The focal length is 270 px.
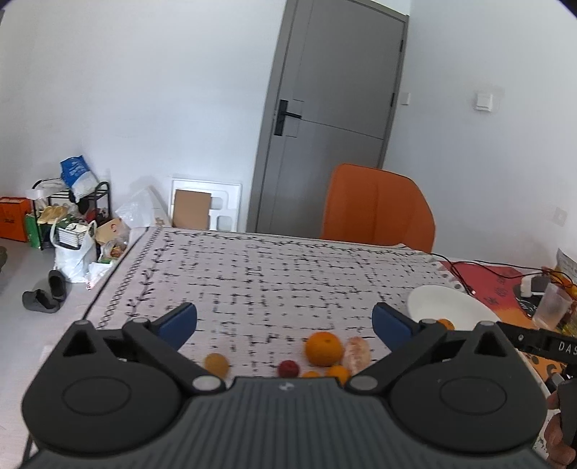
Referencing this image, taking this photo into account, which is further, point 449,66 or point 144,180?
point 144,180

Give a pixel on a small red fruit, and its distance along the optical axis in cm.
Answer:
(289, 369), 25.1 cm

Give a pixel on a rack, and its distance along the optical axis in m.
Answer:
[104, 191], 1.469 m

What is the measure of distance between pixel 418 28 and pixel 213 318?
204.4cm

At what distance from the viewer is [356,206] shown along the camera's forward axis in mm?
831

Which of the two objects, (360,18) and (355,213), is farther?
(360,18)

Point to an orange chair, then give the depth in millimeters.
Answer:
[377, 209], 898 millimeters

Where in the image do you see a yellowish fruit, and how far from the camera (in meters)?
(216, 364), 0.236 meters

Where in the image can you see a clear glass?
(550, 307)

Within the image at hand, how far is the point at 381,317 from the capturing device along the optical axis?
0.397 feet

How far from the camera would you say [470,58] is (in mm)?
869

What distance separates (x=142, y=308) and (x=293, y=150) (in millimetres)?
1523

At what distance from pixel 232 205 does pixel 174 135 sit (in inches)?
23.76

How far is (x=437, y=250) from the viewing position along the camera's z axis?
3.970 feet

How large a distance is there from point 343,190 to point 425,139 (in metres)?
0.921

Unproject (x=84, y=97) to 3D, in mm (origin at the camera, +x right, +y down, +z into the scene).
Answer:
(-1372, -979, 1232)

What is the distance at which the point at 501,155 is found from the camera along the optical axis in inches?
31.48

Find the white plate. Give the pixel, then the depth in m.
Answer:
[436,303], 0.396 m

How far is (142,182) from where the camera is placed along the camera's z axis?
62.28 inches

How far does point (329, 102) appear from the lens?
154.6cm

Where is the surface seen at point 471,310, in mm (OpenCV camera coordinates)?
(328, 123, 379)

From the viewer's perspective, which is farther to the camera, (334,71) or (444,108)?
(334,71)

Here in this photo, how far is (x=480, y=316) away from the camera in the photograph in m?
0.364
